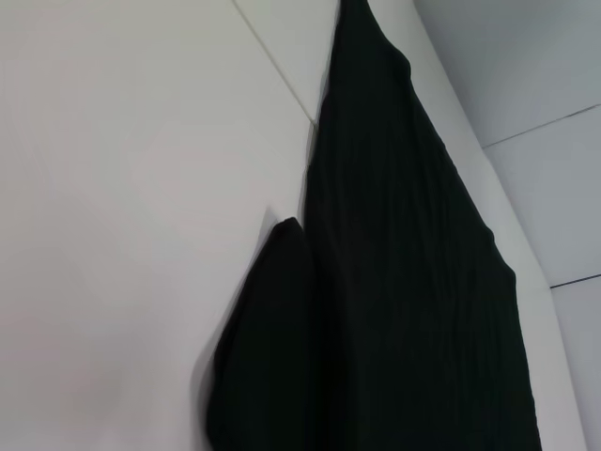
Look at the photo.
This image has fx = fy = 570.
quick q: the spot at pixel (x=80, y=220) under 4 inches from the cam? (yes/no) no
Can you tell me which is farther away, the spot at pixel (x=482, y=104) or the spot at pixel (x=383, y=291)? The farther one is the spot at pixel (x=482, y=104).
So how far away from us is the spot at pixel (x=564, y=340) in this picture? Depth: 45.5 inches.
